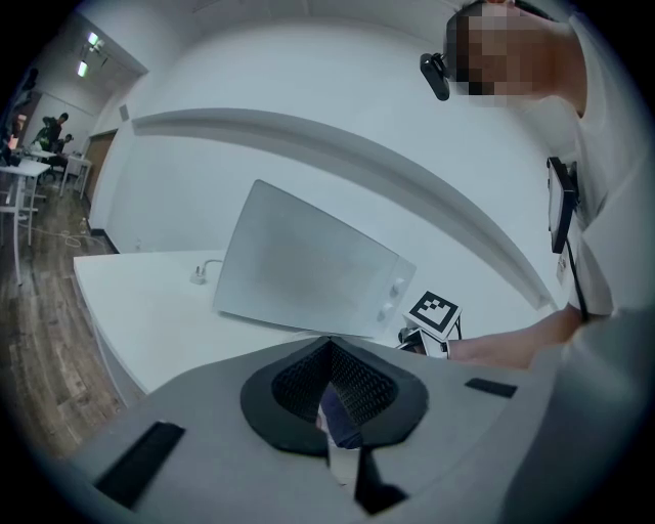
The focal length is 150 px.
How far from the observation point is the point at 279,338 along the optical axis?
28.8 cm

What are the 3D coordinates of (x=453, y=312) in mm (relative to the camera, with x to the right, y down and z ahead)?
(173, 71, 172)

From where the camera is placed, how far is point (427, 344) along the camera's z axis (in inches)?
6.14

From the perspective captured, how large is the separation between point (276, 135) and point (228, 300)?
39.50 inches

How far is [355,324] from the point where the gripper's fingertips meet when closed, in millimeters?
302

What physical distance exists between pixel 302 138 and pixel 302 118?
0.561 feet

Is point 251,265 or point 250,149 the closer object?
point 251,265

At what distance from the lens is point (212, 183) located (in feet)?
2.674

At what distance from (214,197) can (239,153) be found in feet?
1.076

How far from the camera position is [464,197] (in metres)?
0.606

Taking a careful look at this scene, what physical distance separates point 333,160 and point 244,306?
33.36 inches

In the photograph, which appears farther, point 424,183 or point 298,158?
point 298,158

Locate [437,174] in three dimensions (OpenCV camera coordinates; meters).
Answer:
(0.525, -0.417, 0.595)

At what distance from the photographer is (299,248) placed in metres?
0.278

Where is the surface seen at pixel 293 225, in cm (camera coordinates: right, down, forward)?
(-6.2, -6.2, 26.4)

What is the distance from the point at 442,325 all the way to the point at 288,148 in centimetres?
104.0

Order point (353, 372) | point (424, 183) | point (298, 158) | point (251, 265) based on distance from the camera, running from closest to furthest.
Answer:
point (353, 372)
point (251, 265)
point (424, 183)
point (298, 158)

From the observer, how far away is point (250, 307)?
0.272m

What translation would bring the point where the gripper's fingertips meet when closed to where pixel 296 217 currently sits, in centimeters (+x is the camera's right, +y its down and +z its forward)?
(-6.4, -13.0, 15.2)

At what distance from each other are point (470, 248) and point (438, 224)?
0.293m

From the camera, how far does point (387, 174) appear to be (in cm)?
76.6

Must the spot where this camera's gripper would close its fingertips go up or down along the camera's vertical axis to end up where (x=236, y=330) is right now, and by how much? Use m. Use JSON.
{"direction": "down", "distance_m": 0.077}

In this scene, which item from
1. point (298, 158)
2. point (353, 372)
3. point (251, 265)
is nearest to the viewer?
point (353, 372)

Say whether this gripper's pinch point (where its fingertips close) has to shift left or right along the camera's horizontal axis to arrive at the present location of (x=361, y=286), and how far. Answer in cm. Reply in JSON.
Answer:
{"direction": "right", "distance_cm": 7.0}

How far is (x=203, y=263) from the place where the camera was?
421 millimetres

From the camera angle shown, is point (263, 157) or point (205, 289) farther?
point (263, 157)

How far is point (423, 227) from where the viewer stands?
0.785 m
